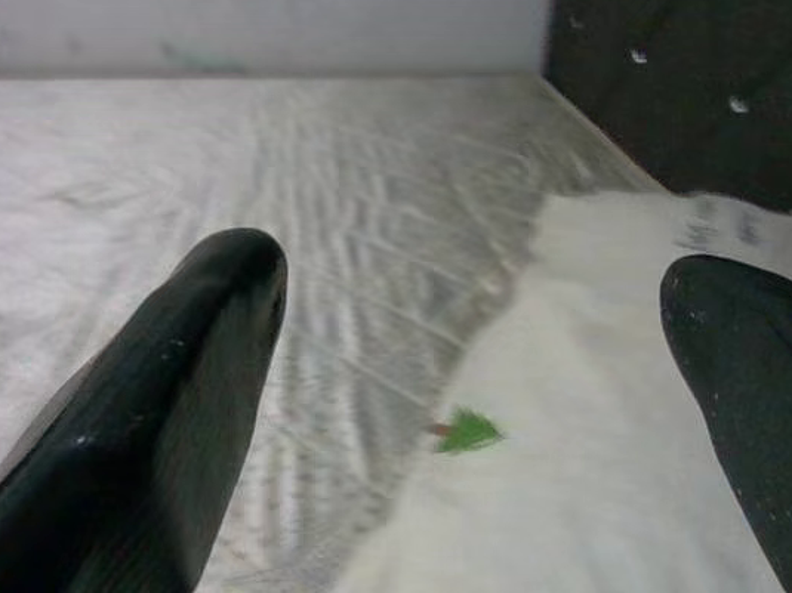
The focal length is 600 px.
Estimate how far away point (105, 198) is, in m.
0.843
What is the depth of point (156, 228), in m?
0.783
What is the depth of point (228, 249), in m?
0.090
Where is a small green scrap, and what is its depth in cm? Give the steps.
Pixel: (467, 432)
Endpoints: (436, 434), (495, 425)
Span in the image = √((495 − 436)² + (434 − 425)²) = 60 px
True span ≈ 4.0 cm
Depth = focal length × true span ÷ span in the image = 600 × 4.0 ÷ 60 = 40.0 cm
